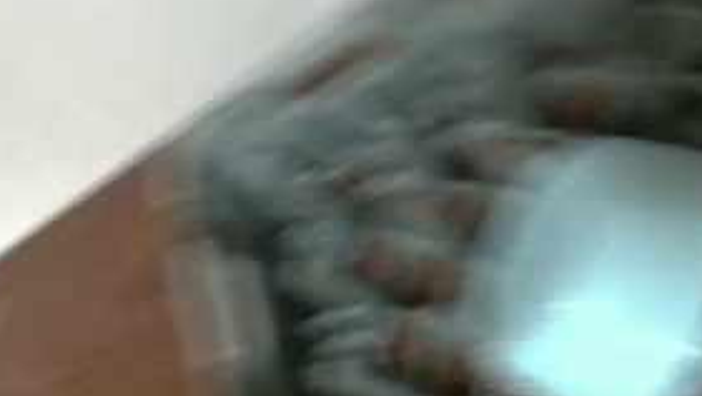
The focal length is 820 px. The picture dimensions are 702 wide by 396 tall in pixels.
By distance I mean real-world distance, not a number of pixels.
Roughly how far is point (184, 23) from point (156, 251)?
0.535ft

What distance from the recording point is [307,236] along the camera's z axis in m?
0.479

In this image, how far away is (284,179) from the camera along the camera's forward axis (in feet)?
1.572

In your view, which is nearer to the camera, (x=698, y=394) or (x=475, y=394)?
(x=698, y=394)

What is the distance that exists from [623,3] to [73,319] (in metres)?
0.421

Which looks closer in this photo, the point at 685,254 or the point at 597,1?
the point at 685,254

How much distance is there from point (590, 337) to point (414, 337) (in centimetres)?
13.8

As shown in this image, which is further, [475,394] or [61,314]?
[61,314]

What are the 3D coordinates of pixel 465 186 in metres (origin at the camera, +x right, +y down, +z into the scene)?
(0.059, -0.006, 0.441)

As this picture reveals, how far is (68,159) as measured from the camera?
57.5cm

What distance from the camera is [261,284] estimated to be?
0.419 metres

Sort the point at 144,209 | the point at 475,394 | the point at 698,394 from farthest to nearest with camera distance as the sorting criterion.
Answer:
the point at 144,209, the point at 475,394, the point at 698,394

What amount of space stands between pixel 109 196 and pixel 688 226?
43.7 centimetres

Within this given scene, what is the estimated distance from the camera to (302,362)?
16.16 inches

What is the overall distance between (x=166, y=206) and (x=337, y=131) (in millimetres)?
174

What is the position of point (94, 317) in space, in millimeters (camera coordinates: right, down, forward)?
(-187, 87, 575)

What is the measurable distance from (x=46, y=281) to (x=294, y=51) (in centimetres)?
26.7

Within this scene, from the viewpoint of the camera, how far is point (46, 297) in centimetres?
61.1

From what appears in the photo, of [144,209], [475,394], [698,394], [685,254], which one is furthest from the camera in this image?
[144,209]

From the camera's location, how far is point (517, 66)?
43.8 centimetres

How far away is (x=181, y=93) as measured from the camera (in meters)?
0.554

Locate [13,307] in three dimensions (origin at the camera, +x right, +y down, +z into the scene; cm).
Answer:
(-27.0, 8.7, 62.6)

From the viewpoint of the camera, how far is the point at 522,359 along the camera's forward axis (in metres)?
0.322
